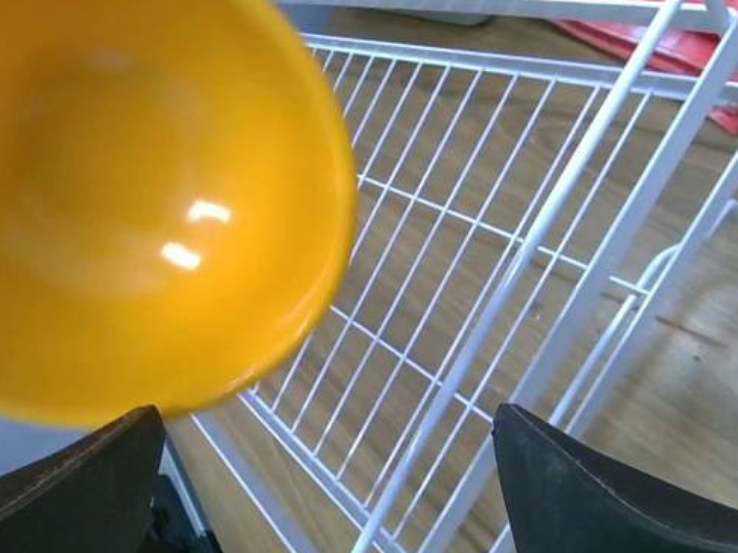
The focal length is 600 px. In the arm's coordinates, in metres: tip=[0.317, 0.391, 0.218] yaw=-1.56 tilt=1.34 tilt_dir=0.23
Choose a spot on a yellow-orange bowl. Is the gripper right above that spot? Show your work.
Yellow-orange bowl: pixel (108, 174)
Spot straight below the gripper: (619, 490)
Offset right in the image: about -0.030 m
Offset up in the image: about 0.063 m
Image right, in the arm's axes = (cos(yaw), sin(yaw)) = (cos(-1.56), sin(-1.56)) = (0.011, -1.000)
Image up, in the arm's axes = (-sin(yaw), cos(yaw)) = (1.000, 0.011)
Move = offset right * image right + offset up * image up = -0.030 * (0.011, -1.000) + 0.063 * (1.000, 0.011) = (0.063, 0.031) m
Goal = tip + move = (0.317, 0.391) + (0.063, 0.031) = (0.380, 0.422) m
Length of the move = sqrt(0.063^2 + 0.031^2) = 0.070 m
Lined up (within 0.02 m)? 0.070 >= 0.02, so no
